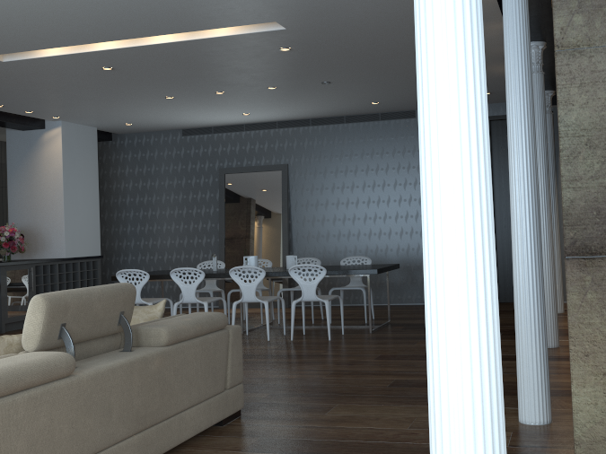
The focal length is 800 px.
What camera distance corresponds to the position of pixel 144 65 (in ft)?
27.7

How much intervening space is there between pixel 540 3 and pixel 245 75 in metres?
3.93

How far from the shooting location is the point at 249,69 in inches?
346

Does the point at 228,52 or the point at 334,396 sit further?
the point at 228,52

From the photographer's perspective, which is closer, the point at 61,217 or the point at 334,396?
the point at 334,396

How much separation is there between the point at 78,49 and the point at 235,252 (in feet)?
18.9

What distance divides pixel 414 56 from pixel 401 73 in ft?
2.94

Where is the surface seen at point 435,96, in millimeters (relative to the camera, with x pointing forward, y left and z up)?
(1849, -312, 307)

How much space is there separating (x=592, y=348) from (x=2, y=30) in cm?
552

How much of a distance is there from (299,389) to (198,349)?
155cm

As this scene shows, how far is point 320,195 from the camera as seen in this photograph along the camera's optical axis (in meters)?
12.7

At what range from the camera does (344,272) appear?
29.7 feet

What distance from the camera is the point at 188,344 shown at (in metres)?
4.53

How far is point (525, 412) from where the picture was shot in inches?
182

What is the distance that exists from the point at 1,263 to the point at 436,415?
986 centimetres

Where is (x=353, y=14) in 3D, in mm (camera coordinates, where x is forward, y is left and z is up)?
(6672, -425, 1795)

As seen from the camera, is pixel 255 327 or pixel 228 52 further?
pixel 255 327

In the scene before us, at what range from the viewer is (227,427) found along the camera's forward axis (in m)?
4.93

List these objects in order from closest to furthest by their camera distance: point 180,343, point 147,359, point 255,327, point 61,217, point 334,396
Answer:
point 147,359 → point 180,343 → point 334,396 → point 255,327 → point 61,217

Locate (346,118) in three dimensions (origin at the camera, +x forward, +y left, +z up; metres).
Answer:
(12.53, -0.68, 1.71)

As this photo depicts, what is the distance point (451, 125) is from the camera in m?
1.83

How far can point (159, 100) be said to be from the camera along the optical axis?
10.6 metres

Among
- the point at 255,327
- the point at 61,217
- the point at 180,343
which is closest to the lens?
the point at 180,343
